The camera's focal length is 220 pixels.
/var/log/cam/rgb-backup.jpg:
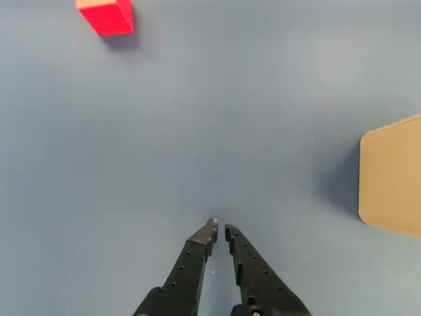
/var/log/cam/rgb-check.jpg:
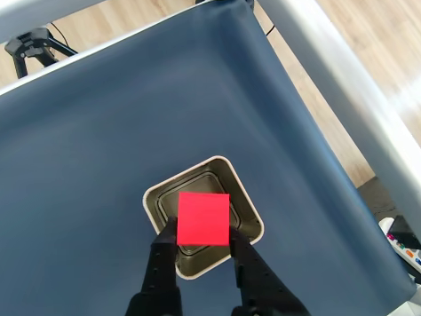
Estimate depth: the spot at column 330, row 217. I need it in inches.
9.8
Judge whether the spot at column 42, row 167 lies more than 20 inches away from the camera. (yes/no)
No.
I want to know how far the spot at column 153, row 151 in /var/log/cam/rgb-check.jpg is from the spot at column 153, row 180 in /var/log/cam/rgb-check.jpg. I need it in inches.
1.3
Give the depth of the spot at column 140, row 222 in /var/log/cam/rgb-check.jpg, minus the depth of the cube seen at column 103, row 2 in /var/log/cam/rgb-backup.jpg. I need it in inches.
3.1
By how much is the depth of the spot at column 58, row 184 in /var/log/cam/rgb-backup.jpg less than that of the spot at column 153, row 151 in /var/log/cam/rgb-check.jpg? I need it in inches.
3.0
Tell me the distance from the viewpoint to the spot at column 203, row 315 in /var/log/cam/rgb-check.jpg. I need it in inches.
8.6
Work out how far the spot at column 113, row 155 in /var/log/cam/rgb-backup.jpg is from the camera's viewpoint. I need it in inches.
6.7
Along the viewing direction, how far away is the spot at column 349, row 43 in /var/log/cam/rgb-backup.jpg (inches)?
6.8
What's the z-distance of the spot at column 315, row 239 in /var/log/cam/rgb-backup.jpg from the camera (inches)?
6.2
